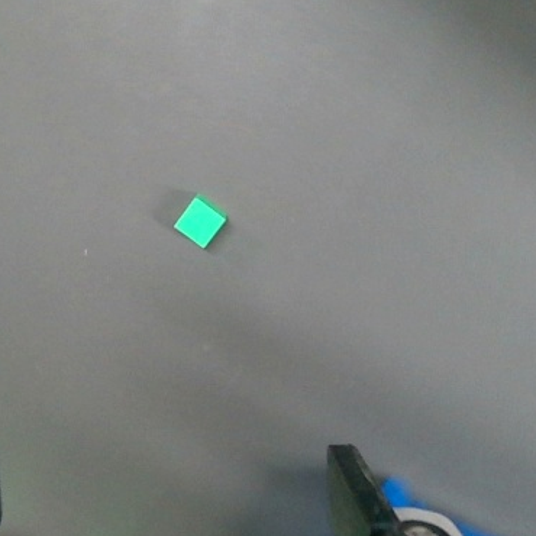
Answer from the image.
Operator: Is the arm lined up on the green cube seen at x=203, y=220, give or take 2 inches?
Robot: No.
Operator: Looking down the gripper's axis, how far ahead of the tips is the green cube seen at x=203, y=220? A rough figure will do.
Robot: 15 inches.
